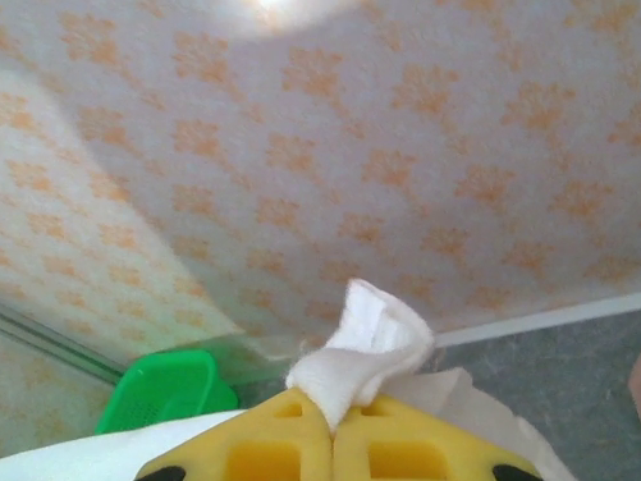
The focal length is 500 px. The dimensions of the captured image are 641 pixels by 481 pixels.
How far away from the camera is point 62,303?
0.80 metres

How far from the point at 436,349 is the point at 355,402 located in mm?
615

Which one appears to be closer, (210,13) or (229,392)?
(210,13)

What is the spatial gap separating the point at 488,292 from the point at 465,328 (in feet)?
0.24

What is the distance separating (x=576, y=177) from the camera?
452 millimetres

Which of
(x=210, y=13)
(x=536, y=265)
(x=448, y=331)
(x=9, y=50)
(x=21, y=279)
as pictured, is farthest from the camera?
(x=21, y=279)

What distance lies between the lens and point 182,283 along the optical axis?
0.70 meters

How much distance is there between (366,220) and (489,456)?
1.574 feet

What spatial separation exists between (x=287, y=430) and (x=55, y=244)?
692 millimetres

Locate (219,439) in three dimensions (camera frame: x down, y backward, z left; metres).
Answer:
(0.028, -0.072, 0.014)

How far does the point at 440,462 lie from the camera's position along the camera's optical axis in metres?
0.07

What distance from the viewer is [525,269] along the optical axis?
56.7 cm

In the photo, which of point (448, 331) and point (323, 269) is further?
point (448, 331)

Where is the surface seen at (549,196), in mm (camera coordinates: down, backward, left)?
(-43, -476, -222)

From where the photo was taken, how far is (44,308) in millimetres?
829

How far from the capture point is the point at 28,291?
31.01 inches

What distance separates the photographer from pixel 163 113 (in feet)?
1.53

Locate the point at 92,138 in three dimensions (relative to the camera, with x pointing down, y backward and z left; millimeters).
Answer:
(-103, -505, 229)

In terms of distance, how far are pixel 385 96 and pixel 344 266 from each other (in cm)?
25.2

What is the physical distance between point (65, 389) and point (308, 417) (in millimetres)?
969

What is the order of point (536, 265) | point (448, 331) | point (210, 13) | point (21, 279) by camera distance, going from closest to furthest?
1. point (210, 13)
2. point (536, 265)
3. point (448, 331)
4. point (21, 279)

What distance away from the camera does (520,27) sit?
1.156ft

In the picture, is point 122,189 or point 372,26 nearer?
point 372,26
